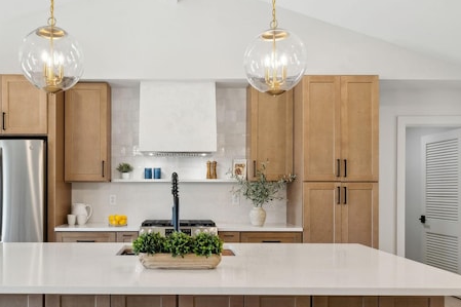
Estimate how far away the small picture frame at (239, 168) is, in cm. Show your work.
Edges: (239, 158), (239, 178)
Actual size ≈ 20.6 cm
Apparent size = 178 - 158 = 20 px
Focal length ≈ 430 px
Depth = focal length × actual size / apparent size = 430 × 20.6 / 20 = 442.9 cm
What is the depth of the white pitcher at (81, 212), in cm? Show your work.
Edges: (81, 202), (81, 224)
Actual size ≈ 22.0 cm
Apparent size = 224 - 202 = 22 px
Depth = focal length × actual size / apparent size = 430 × 22.0 / 22 = 430.0 cm
